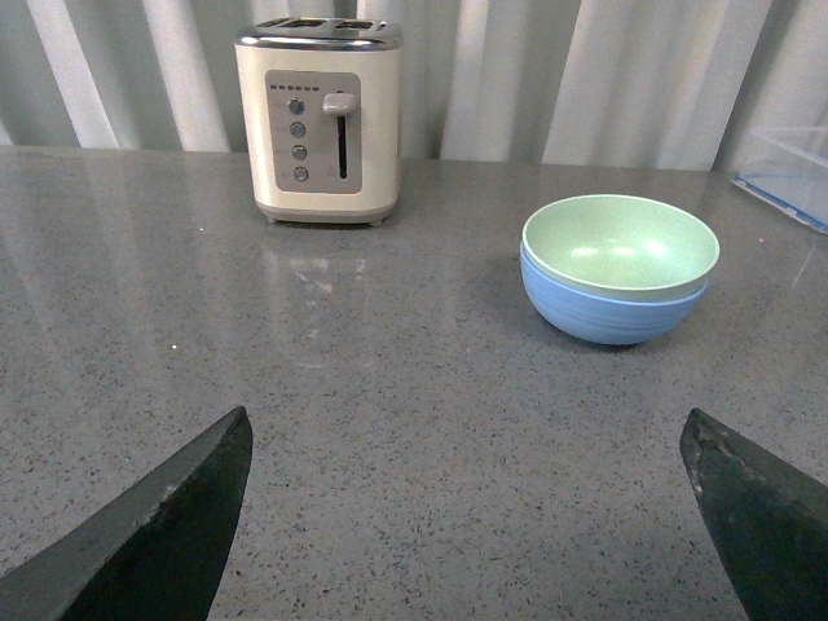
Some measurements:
Could you estimate how far the green bowl @ 616,246 is from the fingertips of the gripper? Answer in a sentence. -> Measured from the fingertips, the green bowl @ 616,246 is 15.1 inches away.
Relative to the hand, does the blue bowl @ 585,316 fall on the left or right? Answer in a sentence. -> The blue bowl @ 585,316 is positioned to the gripper's right.
how far do the fingers have to go forward to get to the blue bowl @ 585,316
Answer in a sentence. -> Projected onto the approach axis, the distance from the fingertips to the blue bowl @ 585,316 comes to 9.0 inches.
